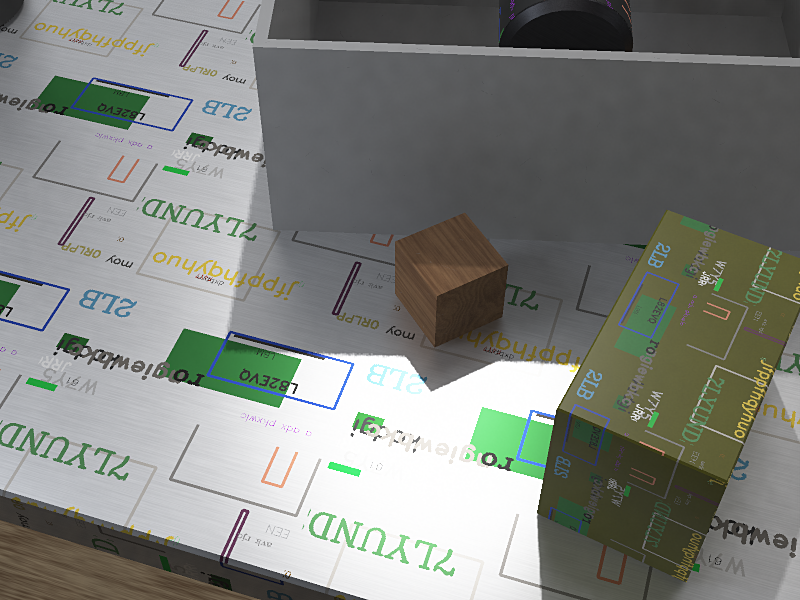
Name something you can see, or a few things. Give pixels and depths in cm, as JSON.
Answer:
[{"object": "box", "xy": [670, 393], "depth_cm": 45.9}]

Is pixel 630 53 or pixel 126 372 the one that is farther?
pixel 126 372

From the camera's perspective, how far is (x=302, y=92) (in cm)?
55.1

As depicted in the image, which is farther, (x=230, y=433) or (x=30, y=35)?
(x=30, y=35)

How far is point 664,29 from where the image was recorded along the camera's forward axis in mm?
729

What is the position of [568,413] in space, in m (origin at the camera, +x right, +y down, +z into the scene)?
(0.064, 0.043, 0.454)

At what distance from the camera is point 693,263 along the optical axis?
0.502m

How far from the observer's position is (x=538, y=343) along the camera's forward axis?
1.893ft

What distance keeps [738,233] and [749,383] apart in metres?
0.165

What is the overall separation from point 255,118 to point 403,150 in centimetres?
13.7

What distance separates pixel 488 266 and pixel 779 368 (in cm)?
14.9

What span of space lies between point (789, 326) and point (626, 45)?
173mm

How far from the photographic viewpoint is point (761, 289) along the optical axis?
493mm

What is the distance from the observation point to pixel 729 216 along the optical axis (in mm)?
599

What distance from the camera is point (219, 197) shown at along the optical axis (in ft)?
2.097

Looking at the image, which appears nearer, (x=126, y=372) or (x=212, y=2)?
(x=126, y=372)

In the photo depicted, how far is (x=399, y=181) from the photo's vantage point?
1.942 ft

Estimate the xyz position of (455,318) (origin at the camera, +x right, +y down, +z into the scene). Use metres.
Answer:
(0.026, 0.009, 0.566)
